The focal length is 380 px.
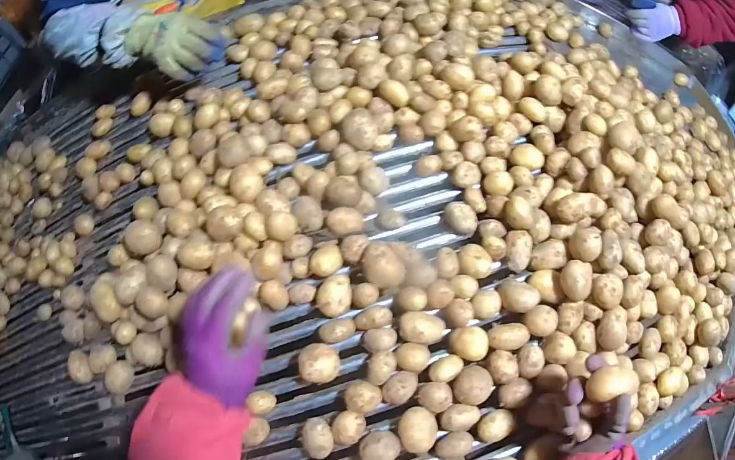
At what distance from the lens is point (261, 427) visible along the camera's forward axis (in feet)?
1.364

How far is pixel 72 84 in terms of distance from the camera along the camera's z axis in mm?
601

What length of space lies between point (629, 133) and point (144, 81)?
84.8 centimetres

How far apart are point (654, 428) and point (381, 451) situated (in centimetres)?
38.5

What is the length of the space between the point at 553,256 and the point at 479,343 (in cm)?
15.7

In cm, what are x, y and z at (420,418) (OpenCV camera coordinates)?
(6.2, 21.7, 40.4)

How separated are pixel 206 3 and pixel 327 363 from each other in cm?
73.6

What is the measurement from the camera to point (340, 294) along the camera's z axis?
468mm

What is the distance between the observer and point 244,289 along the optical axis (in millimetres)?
357

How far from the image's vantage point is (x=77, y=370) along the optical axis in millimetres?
426

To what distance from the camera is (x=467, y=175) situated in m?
0.523

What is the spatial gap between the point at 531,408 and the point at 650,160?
16.79 inches

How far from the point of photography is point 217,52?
1.780 ft

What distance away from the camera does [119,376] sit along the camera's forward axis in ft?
1.409

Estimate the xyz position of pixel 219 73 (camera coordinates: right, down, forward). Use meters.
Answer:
(-0.276, -0.301, 0.641)

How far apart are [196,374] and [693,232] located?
72.4 centimetres

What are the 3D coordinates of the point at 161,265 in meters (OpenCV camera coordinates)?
(-0.268, 0.039, 0.446)

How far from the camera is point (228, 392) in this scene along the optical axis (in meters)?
0.326
